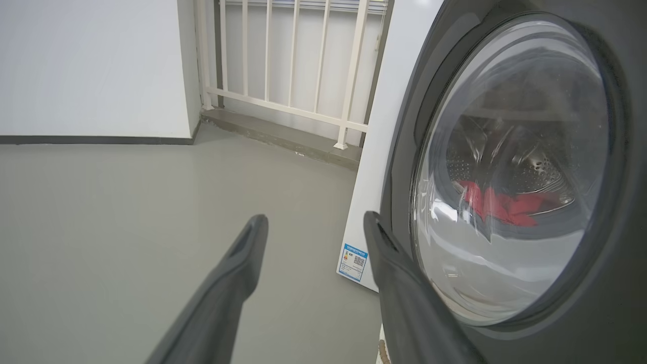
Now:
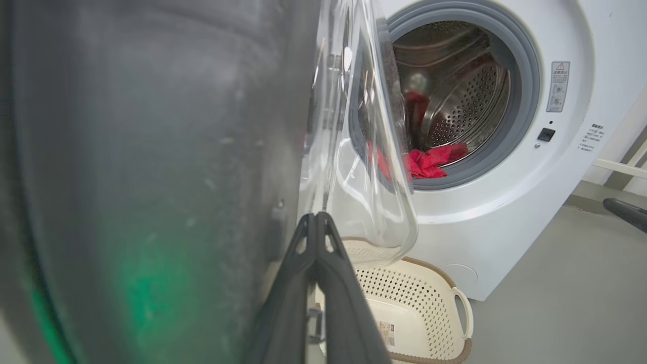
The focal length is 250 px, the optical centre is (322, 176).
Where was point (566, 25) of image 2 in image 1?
out of view
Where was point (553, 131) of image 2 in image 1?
out of view
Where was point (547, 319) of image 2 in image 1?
out of view
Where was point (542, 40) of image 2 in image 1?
out of view
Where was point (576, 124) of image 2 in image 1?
out of view
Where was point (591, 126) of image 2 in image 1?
out of view
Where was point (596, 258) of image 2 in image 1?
out of view
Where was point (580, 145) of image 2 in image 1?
out of view
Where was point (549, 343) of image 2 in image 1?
out of view
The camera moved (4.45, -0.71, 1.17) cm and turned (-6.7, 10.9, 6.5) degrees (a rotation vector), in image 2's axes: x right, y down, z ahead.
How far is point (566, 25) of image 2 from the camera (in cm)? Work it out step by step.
Same point in image 1: out of view, so can't triangulate
Depth by eye ≈ 34.5 cm
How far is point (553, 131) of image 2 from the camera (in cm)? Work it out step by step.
Same point in image 1: out of view, so can't triangulate
Depth by eye ≈ 41.6 cm
